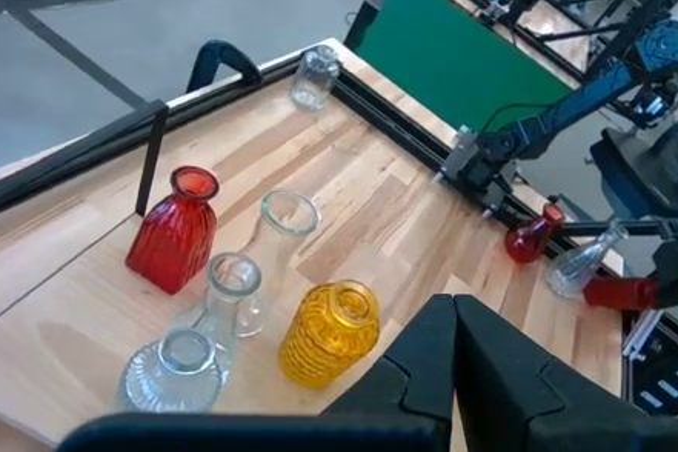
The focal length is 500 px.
Q: Suppose the camera faces due south. Is the red vase seen at (x=174, y=239) on the west or east side of the amber-yellow vase seen at (x=332, y=335)?
A: east
Q: Would the left-right distance between the amber-yellow vase seen at (x=332, y=335) and the red vase seen at (x=174, y=239) start shrinking if the amber-yellow vase seen at (x=332, y=335) rolled toward the left of the picture?
A: yes
